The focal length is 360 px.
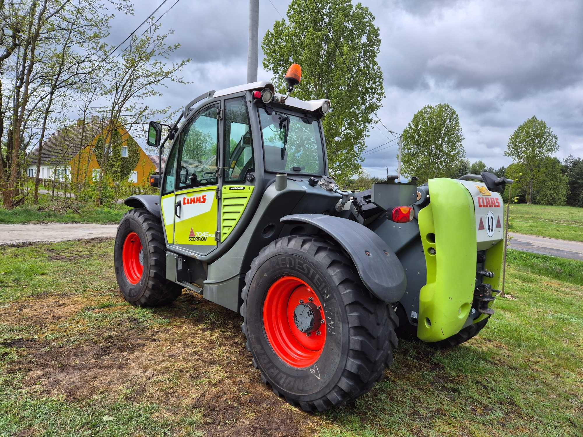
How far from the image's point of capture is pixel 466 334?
3225 millimetres

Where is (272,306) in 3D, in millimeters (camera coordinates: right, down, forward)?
(-136, 639, 2631)

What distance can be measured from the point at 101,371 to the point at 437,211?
266 cm

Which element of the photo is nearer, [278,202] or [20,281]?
[278,202]

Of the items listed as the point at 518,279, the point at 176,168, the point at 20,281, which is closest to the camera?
the point at 176,168

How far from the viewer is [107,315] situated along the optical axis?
3.84 meters

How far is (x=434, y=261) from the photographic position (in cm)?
249

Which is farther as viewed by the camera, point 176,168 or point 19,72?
point 19,72

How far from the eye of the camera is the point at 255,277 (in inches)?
103

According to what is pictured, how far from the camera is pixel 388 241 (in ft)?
9.16

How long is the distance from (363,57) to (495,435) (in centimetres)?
1439

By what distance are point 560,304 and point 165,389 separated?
5.79 metres

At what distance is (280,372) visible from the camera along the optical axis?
95.3 inches

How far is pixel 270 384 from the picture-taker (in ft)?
8.29

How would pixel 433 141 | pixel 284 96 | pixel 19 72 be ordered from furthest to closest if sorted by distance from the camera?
pixel 433 141
pixel 19 72
pixel 284 96

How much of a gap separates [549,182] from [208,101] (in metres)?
53.0

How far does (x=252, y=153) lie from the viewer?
304cm

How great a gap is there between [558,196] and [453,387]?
53068 millimetres

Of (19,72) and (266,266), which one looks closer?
(266,266)

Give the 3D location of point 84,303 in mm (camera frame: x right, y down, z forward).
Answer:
(-2414, 994, 4234)

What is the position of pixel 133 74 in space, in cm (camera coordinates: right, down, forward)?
(-582, -534, 1343)

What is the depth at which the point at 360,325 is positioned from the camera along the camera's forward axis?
207cm

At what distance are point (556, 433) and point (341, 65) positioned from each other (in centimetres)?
1367
